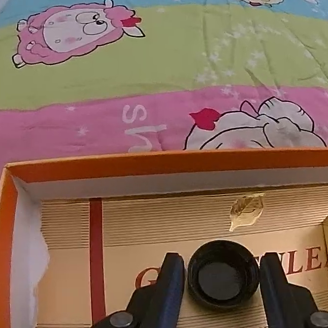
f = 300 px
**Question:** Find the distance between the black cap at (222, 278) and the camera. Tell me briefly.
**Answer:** 121 mm from the camera.

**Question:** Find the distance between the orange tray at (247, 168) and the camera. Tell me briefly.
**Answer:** 136 mm from the camera.

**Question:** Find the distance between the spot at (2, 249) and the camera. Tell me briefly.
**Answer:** 107 mm from the camera.

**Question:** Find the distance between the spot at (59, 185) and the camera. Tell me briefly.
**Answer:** 135 mm from the camera.

